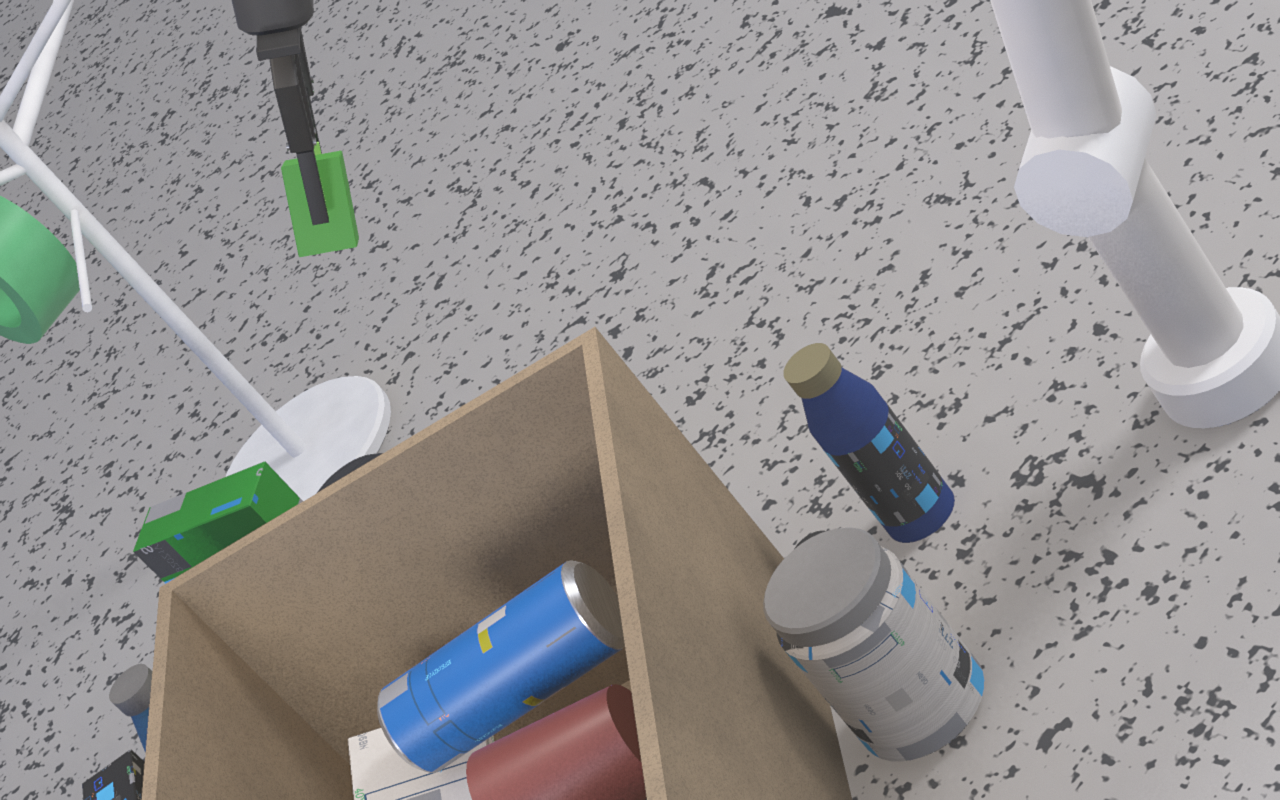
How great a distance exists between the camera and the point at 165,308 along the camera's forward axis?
1876 millimetres

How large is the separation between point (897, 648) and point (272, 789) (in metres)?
0.38

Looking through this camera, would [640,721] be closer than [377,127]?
Yes

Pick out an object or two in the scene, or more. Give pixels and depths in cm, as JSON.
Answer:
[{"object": "cup", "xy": [566, 755], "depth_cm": 126.1}, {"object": "bottle", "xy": [869, 446], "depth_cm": 146.6}]

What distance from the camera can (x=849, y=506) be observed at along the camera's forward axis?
61.68 inches

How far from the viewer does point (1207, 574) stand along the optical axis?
1359mm

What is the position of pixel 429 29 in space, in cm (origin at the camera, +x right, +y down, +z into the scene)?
(-19.3, -33.9, 240.2)

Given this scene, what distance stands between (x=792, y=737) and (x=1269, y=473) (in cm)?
28.9

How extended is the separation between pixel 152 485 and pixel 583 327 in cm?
42.2

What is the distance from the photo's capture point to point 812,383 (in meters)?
1.45

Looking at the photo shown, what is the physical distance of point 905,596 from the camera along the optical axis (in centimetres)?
133.9

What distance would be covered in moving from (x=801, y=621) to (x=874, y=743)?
0.09m

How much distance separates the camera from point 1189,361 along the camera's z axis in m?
1.42

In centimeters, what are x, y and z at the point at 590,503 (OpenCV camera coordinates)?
(-2.8, 5.9, 148.8)

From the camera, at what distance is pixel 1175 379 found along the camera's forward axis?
142.3 cm

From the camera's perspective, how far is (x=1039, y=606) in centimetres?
141.4

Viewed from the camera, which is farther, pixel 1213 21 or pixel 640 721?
pixel 1213 21
